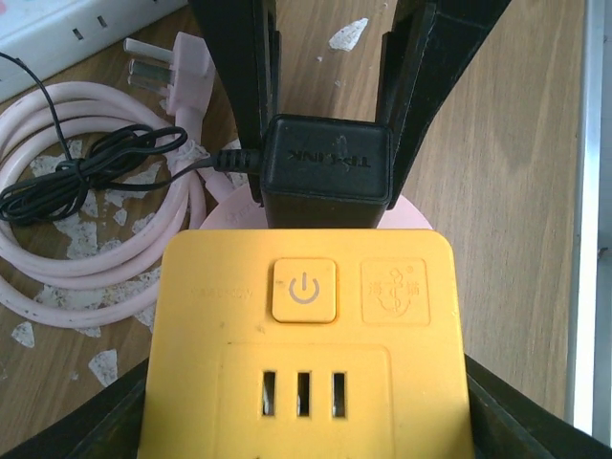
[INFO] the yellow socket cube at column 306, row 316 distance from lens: 70 millimetres
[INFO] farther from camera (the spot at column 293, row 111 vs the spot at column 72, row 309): the spot at column 293, row 111
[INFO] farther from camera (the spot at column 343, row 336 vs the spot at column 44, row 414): the spot at column 44, row 414
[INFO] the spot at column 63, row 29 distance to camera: 171 millimetres
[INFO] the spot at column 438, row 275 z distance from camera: 74 millimetres
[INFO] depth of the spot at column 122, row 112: 177 millimetres
